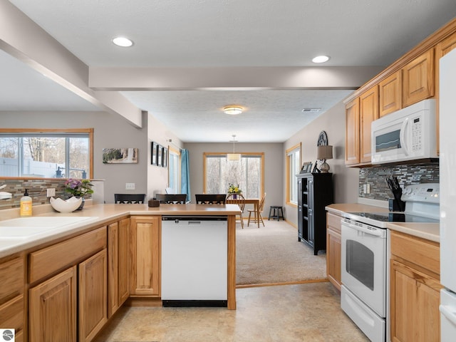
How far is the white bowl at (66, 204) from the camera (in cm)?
238.9
